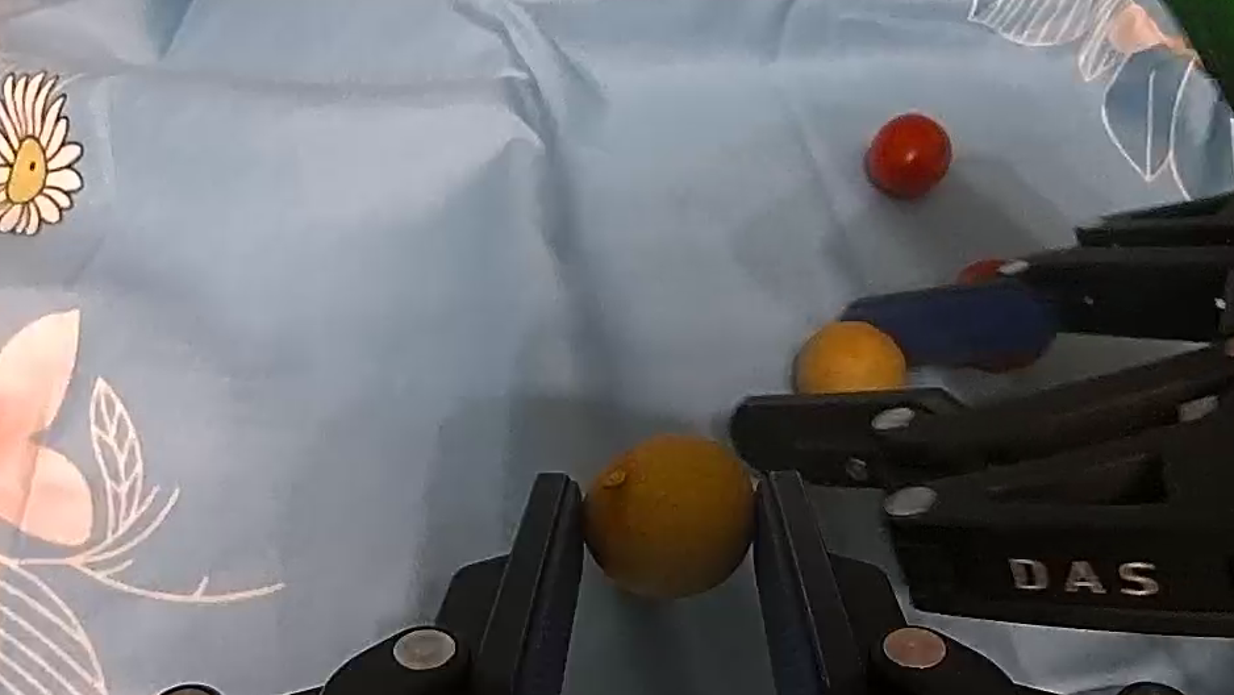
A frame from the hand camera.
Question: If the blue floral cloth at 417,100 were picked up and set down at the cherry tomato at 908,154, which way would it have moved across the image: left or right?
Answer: right

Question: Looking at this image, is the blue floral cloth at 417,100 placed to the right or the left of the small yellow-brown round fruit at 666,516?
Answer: left

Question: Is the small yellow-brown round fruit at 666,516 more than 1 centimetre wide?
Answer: yes

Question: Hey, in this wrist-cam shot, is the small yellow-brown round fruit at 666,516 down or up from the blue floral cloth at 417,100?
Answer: down

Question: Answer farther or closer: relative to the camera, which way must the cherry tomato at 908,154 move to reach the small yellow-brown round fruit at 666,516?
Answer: closer

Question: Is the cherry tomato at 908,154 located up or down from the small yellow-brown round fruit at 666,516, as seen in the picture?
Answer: up

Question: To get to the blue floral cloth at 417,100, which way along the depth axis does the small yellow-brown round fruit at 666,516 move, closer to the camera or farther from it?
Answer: farther

